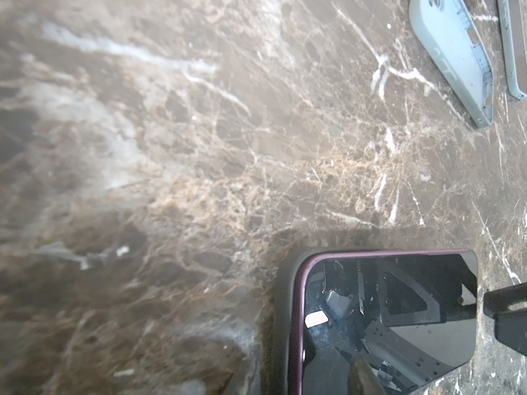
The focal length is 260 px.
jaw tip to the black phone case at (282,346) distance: 0.4 inches
